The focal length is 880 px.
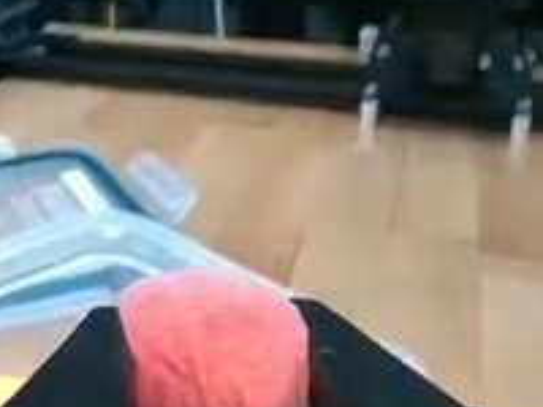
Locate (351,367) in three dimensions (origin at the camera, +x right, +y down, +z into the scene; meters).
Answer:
(0.007, 0.016, 0.089)

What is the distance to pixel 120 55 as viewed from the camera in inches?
29.63

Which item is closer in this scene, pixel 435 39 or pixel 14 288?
pixel 14 288

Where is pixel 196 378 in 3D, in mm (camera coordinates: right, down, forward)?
(-8, 18, 90)

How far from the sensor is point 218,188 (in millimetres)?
554

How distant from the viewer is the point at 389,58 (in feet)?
2.277

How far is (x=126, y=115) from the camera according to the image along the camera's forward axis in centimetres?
66.1

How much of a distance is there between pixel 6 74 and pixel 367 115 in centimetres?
30.2

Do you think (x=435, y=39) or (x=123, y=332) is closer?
(x=123, y=332)

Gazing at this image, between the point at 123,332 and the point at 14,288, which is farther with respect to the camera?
the point at 14,288

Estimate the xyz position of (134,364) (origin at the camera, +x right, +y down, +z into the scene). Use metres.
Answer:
(-0.014, 0.017, 0.091)

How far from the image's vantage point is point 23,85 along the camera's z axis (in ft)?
2.316

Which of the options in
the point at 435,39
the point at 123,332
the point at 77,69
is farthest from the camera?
the point at 77,69

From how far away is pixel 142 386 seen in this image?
89 millimetres

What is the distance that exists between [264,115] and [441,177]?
0.152 m

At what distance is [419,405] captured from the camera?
0.081 m

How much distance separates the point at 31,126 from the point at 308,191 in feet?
0.710

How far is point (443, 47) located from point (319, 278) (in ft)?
0.894

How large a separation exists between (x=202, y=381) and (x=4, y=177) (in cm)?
47.1

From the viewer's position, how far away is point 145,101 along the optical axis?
2.260ft

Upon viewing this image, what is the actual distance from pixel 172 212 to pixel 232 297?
0.412m

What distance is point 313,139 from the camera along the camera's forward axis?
2.088 feet

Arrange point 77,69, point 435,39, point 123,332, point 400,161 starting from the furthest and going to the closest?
1. point 77,69
2. point 435,39
3. point 400,161
4. point 123,332
